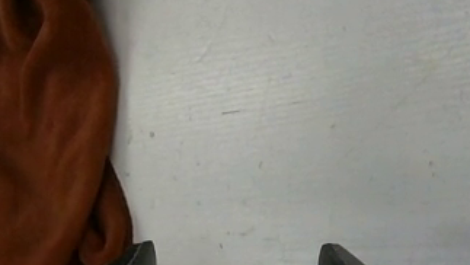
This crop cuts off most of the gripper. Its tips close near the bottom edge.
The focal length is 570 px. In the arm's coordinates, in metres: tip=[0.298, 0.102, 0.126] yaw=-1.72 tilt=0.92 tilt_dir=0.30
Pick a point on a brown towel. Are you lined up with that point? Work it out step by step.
Brown towel: at (21, 80)
Spot straight below the gripper: (368, 212)
Gap right in the image ≈ -0.196 m
Gap up in the image ≈ 0.066 m
Image right, in the arm's axes = (cos(yaw), sin(yaw)) = (cos(-1.72), sin(-1.72)) = (-0.149, -0.989)
Image up, in the arm's axes = (-sin(yaw), cos(yaw)) = (0.989, -0.149)
Move = gap right × image right + gap up × image up = -0.196 × (-0.149, -0.989) + 0.066 × (0.989, -0.149) = (0.094, 0.184) m
Target = tip + move = (0.298, 0.102) + (0.094, 0.184) = (0.392, 0.286) m
Length of the move = √(0.094² + 0.184²) = 0.207 m
Lined up (within 0.02 m)? 0.207 ≥ 0.02, so no
